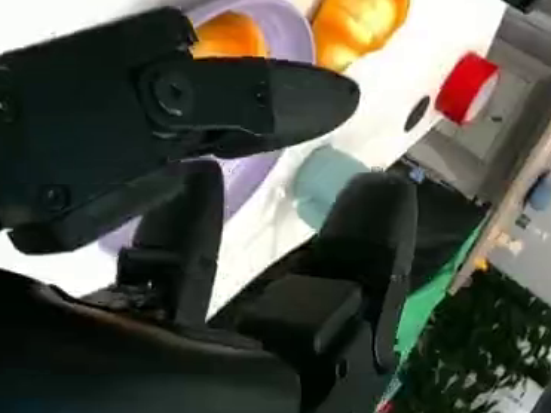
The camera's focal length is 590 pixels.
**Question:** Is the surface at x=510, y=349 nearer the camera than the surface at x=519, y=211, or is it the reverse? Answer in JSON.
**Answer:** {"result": "surface at x=519, y=211"}

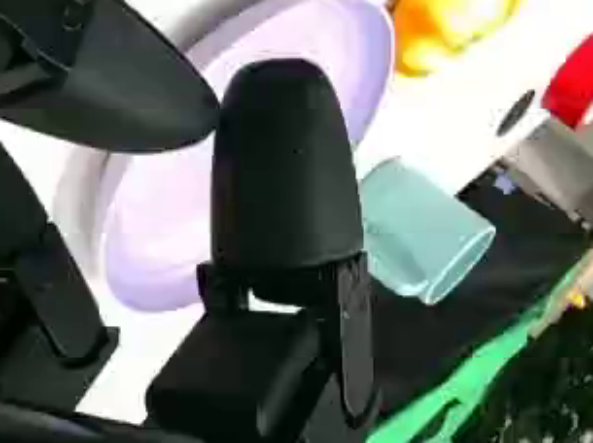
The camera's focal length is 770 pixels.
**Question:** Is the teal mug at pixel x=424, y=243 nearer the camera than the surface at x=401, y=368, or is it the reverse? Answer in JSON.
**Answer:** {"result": "teal mug at pixel x=424, y=243"}

